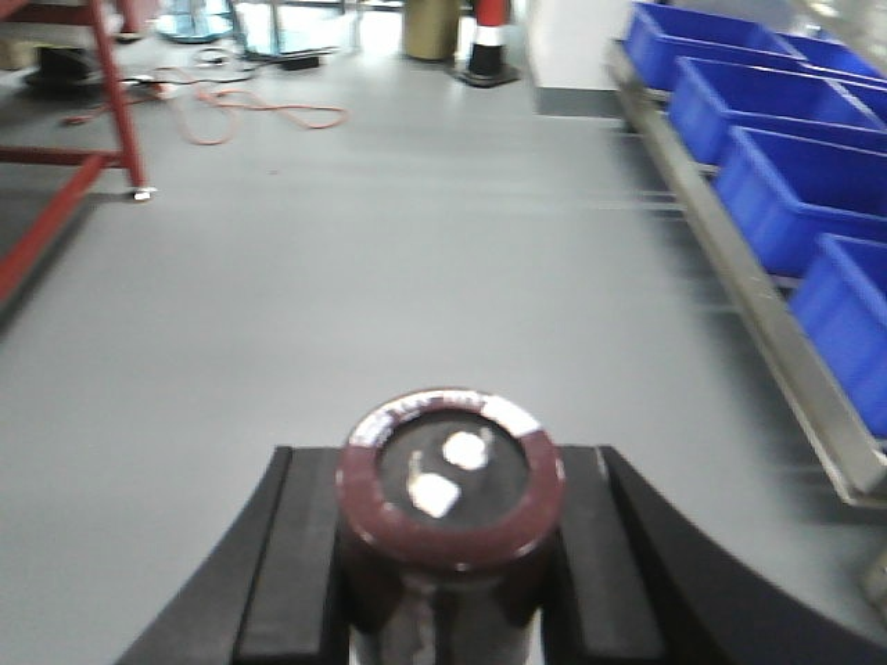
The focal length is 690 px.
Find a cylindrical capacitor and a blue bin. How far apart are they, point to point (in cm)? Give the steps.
Cylindrical capacitor: pixel (451, 474), depth ≈ 10.0 cm
Blue bin: pixel (765, 190), depth ≈ 142.4 cm
Difference in the image plane ≈ 71.5 cm
Depth difference = 142.4 - 10.0 = 132.4 cm
Total distance = √(difference in the image plane² + depth difference²) = √(71.5² + 132.4²) = 150.5 cm
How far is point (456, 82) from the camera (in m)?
2.741
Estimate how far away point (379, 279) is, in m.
1.832
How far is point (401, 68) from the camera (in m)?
2.795
